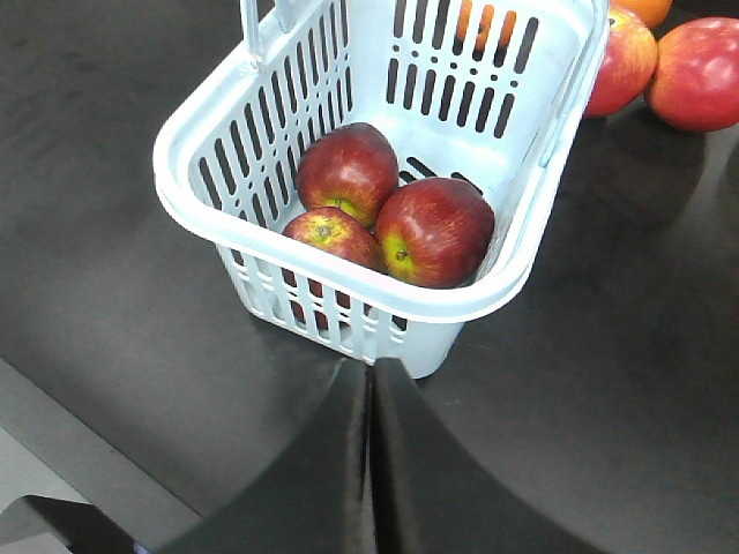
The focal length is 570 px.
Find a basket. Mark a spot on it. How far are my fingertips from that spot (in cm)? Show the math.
Where the fingertips would meet: pixel (365, 405), depth ≈ 12.0 cm
Basket: pixel (198, 185), depth ≈ 29.9 cm
Ahead = object depth - fingertip depth = 29.9 - 12.0 = 17.9 cm
Right of the fingertips ≈ -8.6 cm
Down from the fingertips ≈ -7.0 cm
Total distance = sqrt(ahead^2 + right^2 + down^2) = sqrt(17.9^2 + (-8.6)^2 + (-7.0)^2) = 21.1 cm
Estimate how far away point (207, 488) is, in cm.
34.0
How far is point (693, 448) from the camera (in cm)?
37.2
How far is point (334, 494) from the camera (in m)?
0.07
